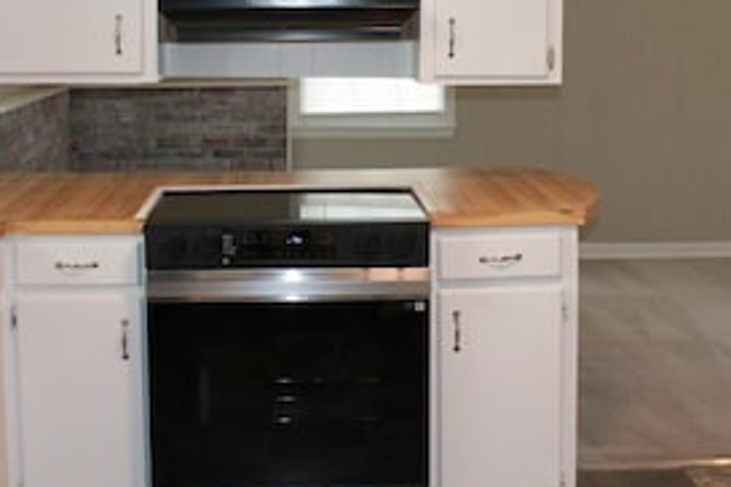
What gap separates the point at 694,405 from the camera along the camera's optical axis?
16.7 feet

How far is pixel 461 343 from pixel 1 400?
1.21 metres

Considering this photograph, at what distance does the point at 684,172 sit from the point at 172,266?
4885mm

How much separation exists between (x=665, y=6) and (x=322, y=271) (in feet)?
15.3

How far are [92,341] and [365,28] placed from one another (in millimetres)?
1257

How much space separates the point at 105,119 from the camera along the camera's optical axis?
723 centimetres

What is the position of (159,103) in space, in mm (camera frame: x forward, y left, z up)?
(7277, 1082, 738)

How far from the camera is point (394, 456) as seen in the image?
3695mm

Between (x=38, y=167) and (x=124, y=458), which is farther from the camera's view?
(x=38, y=167)

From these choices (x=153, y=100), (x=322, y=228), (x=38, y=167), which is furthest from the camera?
(x=153, y=100)

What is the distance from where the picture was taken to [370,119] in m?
7.82

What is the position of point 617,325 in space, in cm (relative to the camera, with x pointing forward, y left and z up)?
(631, -113, -36)

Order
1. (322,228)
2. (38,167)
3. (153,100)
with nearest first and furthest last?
1. (322,228)
2. (38,167)
3. (153,100)

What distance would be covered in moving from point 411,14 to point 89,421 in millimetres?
1505

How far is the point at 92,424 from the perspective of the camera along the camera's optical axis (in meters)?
3.73

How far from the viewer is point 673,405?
5087 mm

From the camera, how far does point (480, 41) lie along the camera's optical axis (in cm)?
408

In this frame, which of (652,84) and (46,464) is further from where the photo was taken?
(652,84)

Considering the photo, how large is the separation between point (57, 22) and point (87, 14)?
91 millimetres

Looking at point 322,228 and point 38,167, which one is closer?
point 322,228

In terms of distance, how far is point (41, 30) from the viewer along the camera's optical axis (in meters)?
4.06

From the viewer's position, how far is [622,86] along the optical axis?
7737 millimetres

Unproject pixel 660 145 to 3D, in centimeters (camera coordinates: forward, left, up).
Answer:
(780, -165, 55)
